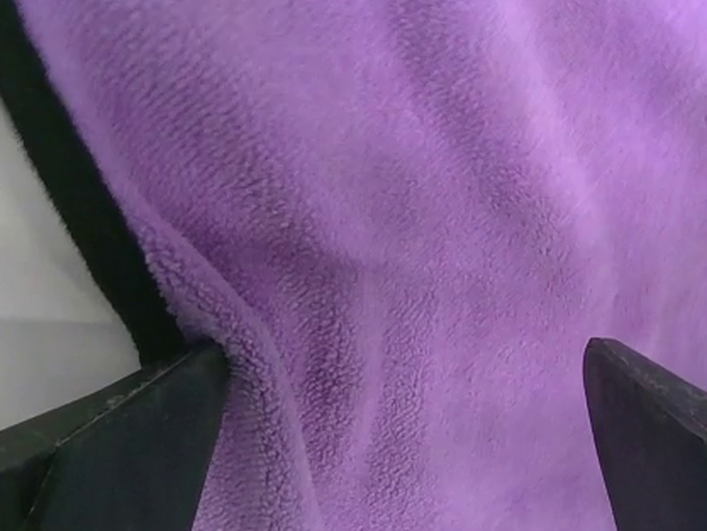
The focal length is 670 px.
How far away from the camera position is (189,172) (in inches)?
5.43

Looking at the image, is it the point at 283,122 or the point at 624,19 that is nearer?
the point at 283,122

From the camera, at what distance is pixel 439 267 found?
6.75 inches

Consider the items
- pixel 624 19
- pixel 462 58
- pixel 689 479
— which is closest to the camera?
pixel 689 479

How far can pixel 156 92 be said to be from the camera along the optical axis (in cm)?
13.1

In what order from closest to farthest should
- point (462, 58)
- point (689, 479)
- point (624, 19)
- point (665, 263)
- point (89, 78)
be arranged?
point (689, 479)
point (89, 78)
point (462, 58)
point (624, 19)
point (665, 263)

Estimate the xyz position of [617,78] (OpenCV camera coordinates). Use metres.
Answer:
(0.074, -0.052, 0.180)

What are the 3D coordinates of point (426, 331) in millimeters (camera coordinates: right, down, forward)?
(20, 18, 178)

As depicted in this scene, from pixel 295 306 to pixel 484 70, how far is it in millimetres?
71

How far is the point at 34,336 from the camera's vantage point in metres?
0.137

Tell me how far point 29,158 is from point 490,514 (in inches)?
6.83

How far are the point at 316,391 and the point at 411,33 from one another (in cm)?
8.8

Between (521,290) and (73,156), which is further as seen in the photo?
(521,290)

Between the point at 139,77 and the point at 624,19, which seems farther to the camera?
the point at 624,19

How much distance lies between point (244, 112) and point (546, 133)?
7.9 cm

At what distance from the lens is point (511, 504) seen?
222 millimetres

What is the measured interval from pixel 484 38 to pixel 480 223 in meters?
0.046

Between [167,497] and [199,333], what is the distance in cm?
3.9

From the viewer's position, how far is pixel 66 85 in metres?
0.125

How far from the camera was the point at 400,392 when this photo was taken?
18.1cm

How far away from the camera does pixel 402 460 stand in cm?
19.1

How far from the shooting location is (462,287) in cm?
17.7

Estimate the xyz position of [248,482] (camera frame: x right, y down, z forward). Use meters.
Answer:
(-0.026, 0.054, 0.166)
